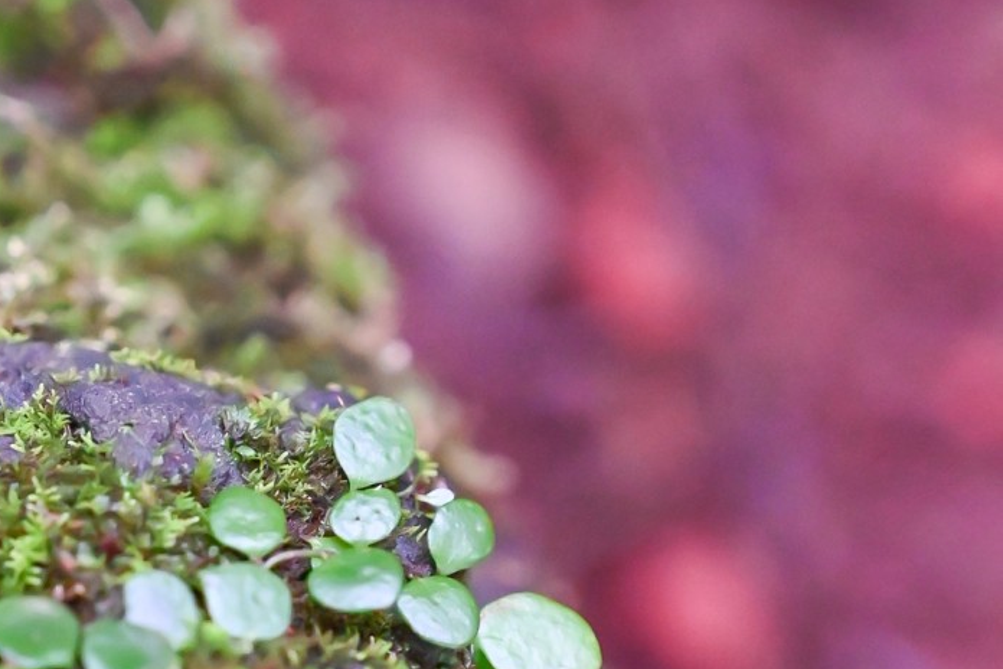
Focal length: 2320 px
Input: How far away does the tiny green sprout near column 535, row 646 sit from the point where this was shot?
(A) 20.2 cm
(B) 31.9 cm
Output: A
Input: Measure the tiny green sprout near column 535, row 646 to the surface at column 103, row 114, straight line.
(A) 6.8 cm
(B) 4.5 cm
(C) 10.2 cm
Output: C
Input: What's the camera's distance to the surface at column 201, row 514?
(A) 4.3 cm
(B) 19.9 cm
(C) 9.2 cm
Output: B
Input: Pick the farther one: the surface at column 103, row 114 or the surface at column 228, row 576.
(A) the surface at column 228, row 576
(B) the surface at column 103, row 114
Output: B
Input: how far apart the surface at column 228, row 576 and the surface at column 216, row 457
Measure in cm.
Output: 1.7 cm
Input: Camera-to-surface at column 216, row 457 range?
(A) 20.5 cm
(B) 10.1 cm
(C) 84.9 cm
(D) 41.7 cm
Output: A
